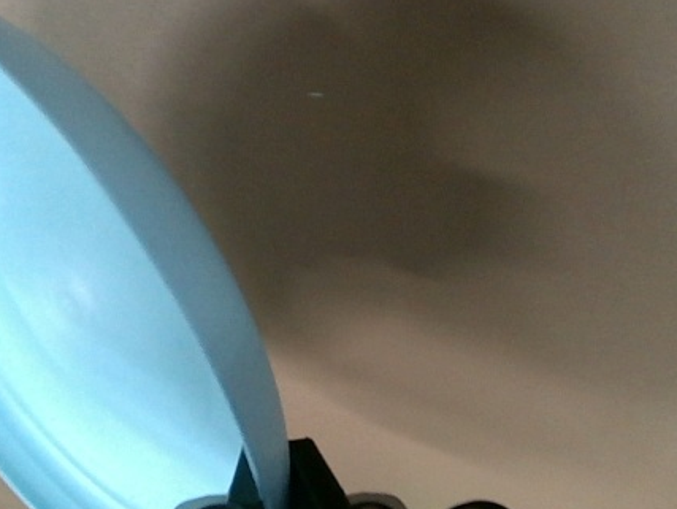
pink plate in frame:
Nope
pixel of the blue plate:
(24, 302)
